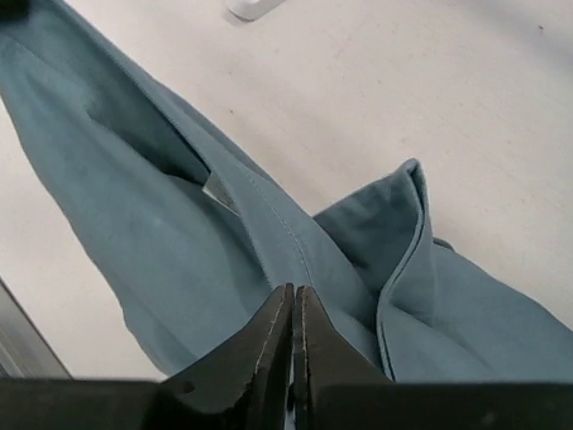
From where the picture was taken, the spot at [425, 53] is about 19 in away.
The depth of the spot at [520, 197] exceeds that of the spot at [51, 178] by 8 in.
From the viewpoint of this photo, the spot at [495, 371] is 12 in away.
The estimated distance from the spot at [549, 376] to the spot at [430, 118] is 10 in.
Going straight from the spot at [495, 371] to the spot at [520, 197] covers 6 in.
